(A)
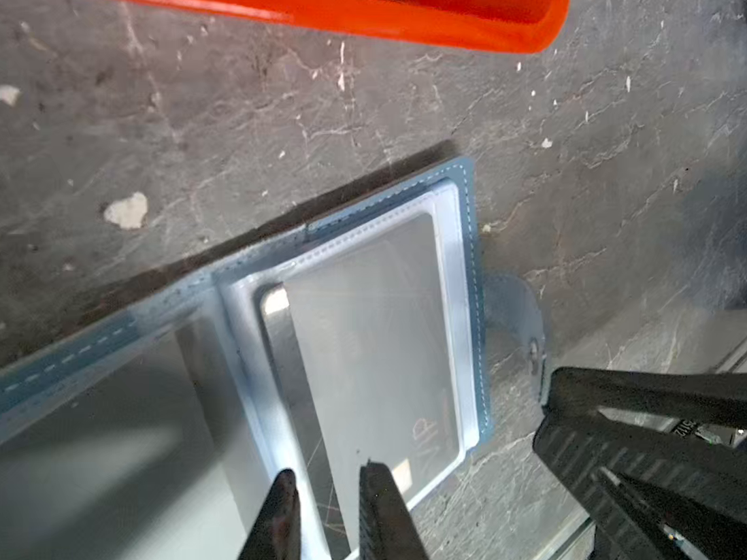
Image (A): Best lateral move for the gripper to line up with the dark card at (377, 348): right.
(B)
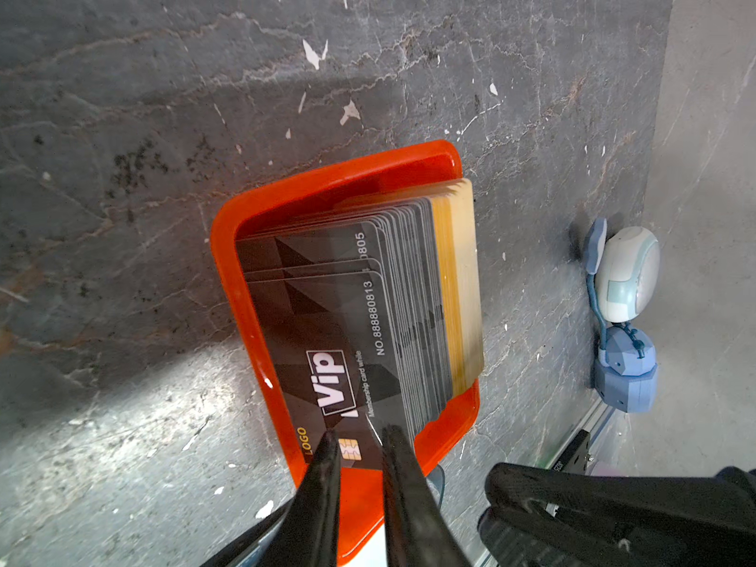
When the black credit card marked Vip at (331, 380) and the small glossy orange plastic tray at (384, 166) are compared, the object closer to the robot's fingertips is the black credit card marked Vip.
